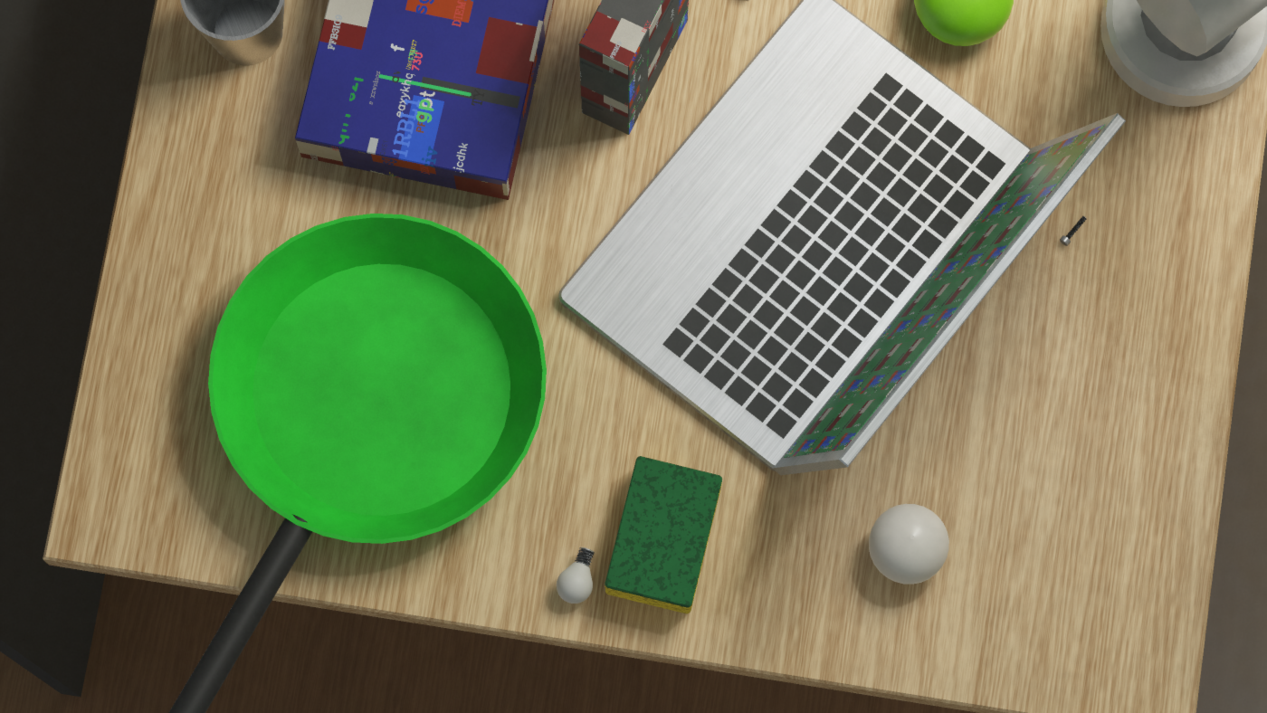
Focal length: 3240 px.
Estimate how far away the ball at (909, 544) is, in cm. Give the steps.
Real span ≈ 5.6 cm
Endpoints: (909, 504), (909, 584)
Span in the image = 584 - 504 = 80 px
Distance from the camera = focal length * real span / span in the image = 3240 * 5.6 / 80 = 226.8 cm
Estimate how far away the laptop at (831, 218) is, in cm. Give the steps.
Real span ≈ 30.6 cm
Endpoints: (685, 402), (942, 81)
Span in the image = sqrt((942 - 685)^2 + (402 - 81)^2) = 411 px
Distance from the camera = focal length * real span / span in the image = 3240 * 30.6 / 411 = 241.2 cm
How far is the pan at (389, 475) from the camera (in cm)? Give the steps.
Real span ≈ 19.4 cm
Endpoints: (228, 457), (501, 488)
Span in the image = sqrt((501 - 228)^2 + (488 - 457)^2) = 275 px
Distance from the camera = focal length * real span / span in the image = 3240 * 19.4 / 275 = 228.6 cm
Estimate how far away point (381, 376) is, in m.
2.34
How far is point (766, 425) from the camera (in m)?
2.33
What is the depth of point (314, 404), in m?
2.34
